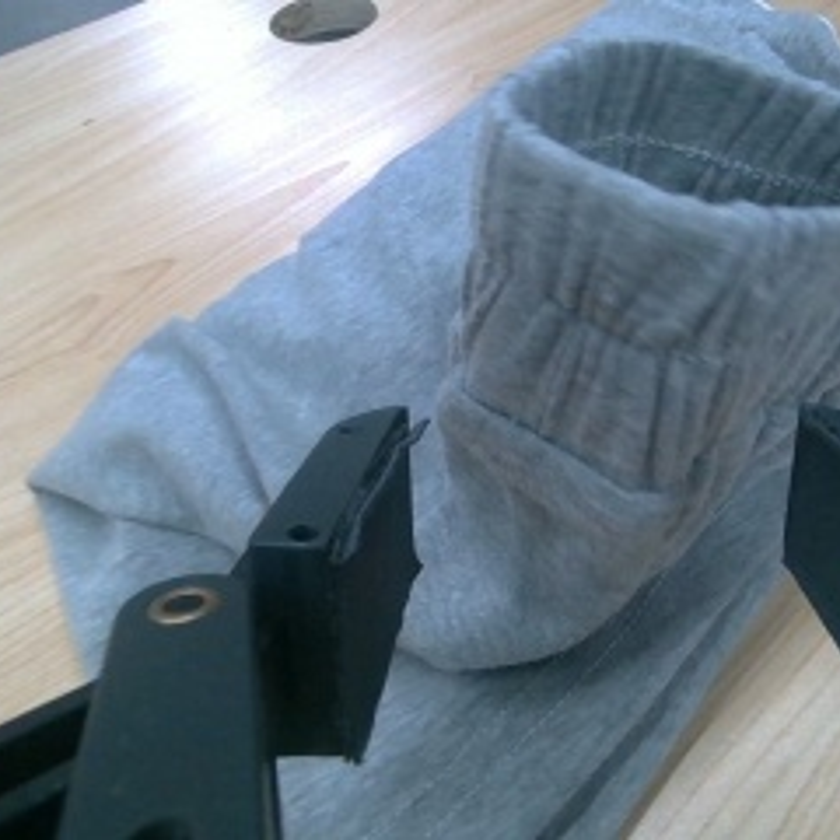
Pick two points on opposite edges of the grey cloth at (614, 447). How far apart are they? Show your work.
Actual span ~ 14.2 cm
Endpoints: (323, 227), (778, 572)
Span in the image = sqrt((778 - 323)**2 + (572 - 227)**2) = 571 px
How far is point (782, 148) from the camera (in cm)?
13.0
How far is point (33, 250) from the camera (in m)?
0.253
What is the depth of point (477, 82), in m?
0.307
